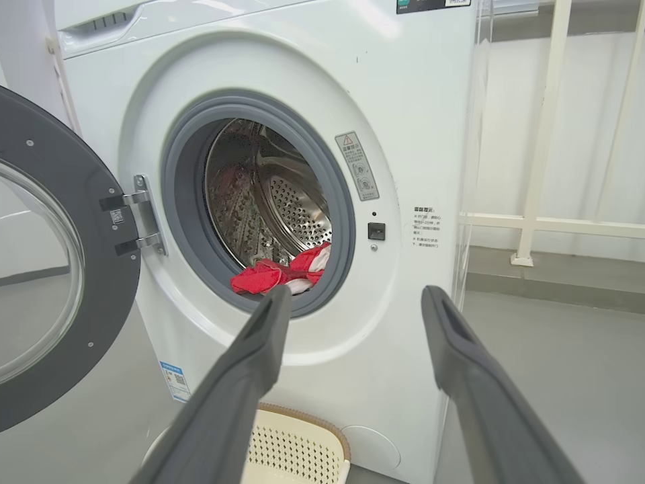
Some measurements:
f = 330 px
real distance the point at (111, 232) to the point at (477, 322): 913 millimeters.
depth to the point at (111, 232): 506 millimeters.
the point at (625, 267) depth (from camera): 996 millimeters.
